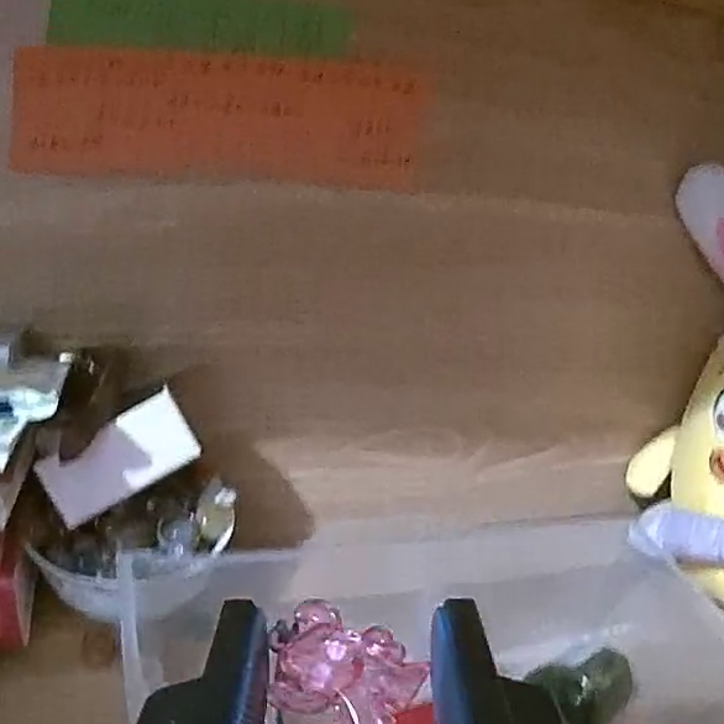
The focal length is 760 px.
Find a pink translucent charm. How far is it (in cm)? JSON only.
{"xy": [323, 662], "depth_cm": 13.2}
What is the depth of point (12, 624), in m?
0.319
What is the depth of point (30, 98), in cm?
31.7
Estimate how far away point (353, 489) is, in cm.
46.2
